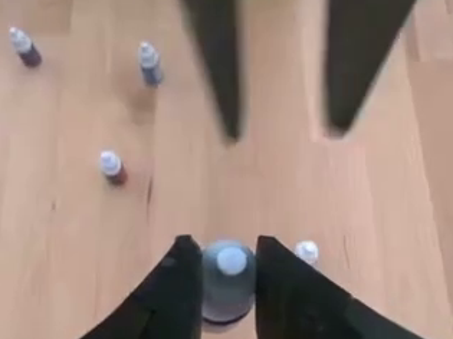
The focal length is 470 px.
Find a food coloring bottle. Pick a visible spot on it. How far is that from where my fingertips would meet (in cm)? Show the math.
Where the fingertips would meet: at (225, 272), depth ≈ 10.9 cm
Food coloring bottle: at (226, 280), depth ≈ 9.7 cm
Ahead = object depth − fingertip depth = 9.7 − 10.9 = -1.2 cm
Right of the fingertips ≈ -0.1 cm
Down from the fingertips ≈ 0.0 cm
Distance = √(ahead² + right² + down²) = √((-1.2)² + (-0.1)² + 0.0²) = 1.2 cm
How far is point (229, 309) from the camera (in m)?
0.10
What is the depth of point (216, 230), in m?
0.40
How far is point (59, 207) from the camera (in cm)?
42.4
